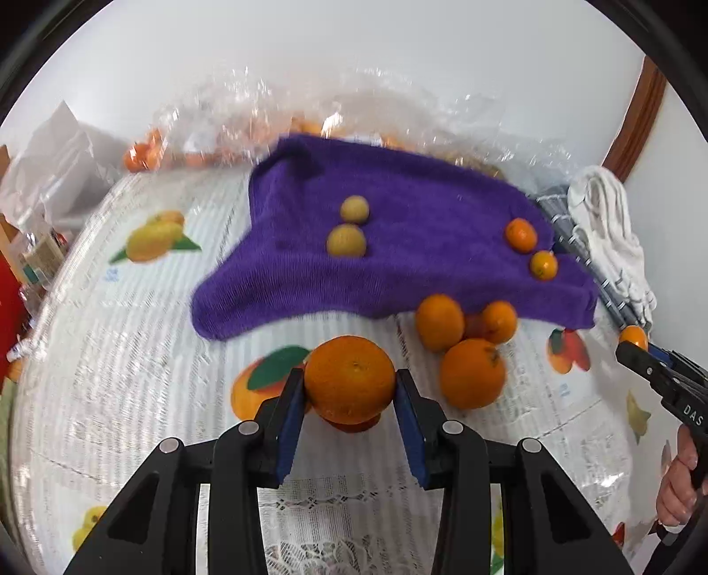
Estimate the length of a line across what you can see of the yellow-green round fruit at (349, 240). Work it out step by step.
Actual size ≈ 2.7 cm
Edge pixels: (327, 239), (365, 241)
Apparent size = √((365 - 327)² + (241 - 239)²) = 38 px
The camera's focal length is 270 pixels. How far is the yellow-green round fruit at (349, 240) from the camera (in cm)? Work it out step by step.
Depth = focal length × actual size / apparent size = 270 × 2.7 / 38 = 19.2 cm
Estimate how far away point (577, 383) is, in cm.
18.1
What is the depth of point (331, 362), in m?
0.10
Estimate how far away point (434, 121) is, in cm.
30.5
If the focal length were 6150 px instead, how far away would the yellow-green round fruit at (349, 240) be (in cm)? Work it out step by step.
Depth = focal length × actual size / apparent size = 6150 × 2.7 / 38 = 437.0 cm
